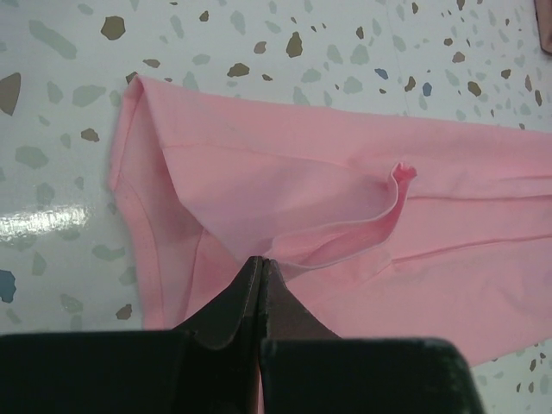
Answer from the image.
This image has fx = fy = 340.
What's the depth of the surface at (265, 27) in this frame?
I'd say 0.28 meters.
Using depth, how far is the surface at (364, 114) from the surface at (397, 45)?
Best guess: 0.09 meters.
Which is further into the scene, the surface at (344, 289) or the surface at (455, 121)?
The surface at (455, 121), by depth.
From the camera, how far is the surface at (64, 159)?
The depth is 0.21 meters.
the depth at the surface at (364, 114)?
Roughly 0.30 meters from the viewpoint.
Based on this photo, what's the distance between the surface at (265, 27) and the surface at (126, 179)?
Around 0.17 meters, point to point.
